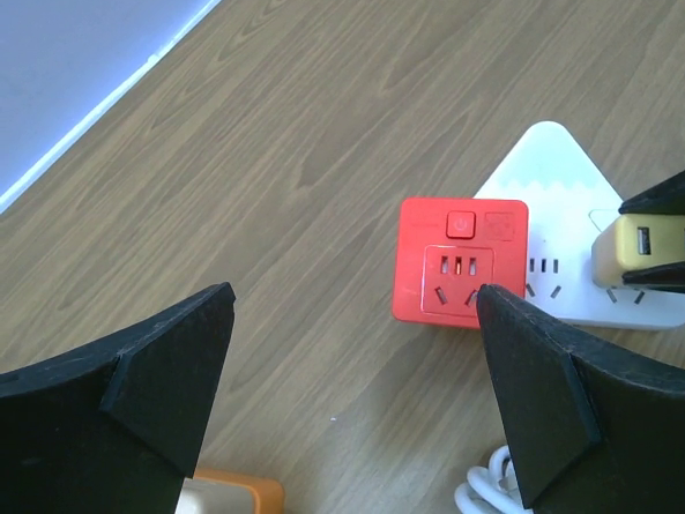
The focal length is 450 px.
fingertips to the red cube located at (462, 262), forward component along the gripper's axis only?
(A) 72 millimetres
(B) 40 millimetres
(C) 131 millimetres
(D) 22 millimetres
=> (B)
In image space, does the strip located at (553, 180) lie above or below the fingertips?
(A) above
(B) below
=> (A)
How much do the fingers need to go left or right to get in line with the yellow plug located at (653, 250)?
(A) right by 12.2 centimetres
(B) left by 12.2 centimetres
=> (A)
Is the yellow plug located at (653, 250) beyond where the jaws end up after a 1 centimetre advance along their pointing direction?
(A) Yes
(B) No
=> (A)
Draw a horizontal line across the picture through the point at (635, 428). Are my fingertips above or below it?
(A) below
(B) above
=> (B)
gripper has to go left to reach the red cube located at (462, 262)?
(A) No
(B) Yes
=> (A)
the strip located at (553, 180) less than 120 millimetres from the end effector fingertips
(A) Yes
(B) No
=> (B)
